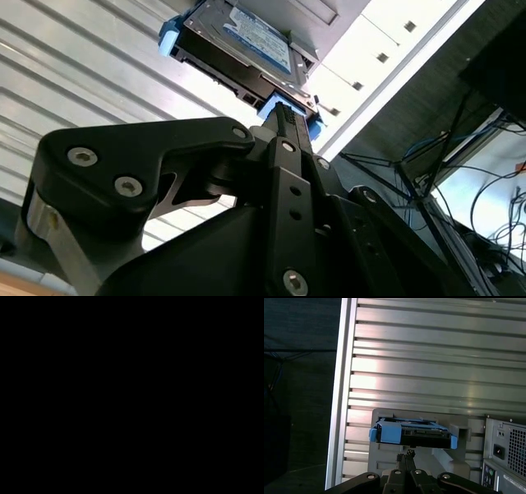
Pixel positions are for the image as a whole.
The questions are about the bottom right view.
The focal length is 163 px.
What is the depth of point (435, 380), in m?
0.373
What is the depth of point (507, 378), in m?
0.373
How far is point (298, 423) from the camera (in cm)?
119.7
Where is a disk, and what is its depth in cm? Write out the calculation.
Location: (414, 435)
Edge pixels: (370, 428), (457, 437)
Size in pixels = √((457 - 370)² + (437 - 428)²) = 87 px
Physical size ≈ 11.2 cm
Depth = focal length × physical size / size in pixels = 163 × 11.2 / 87 = 21.0 cm
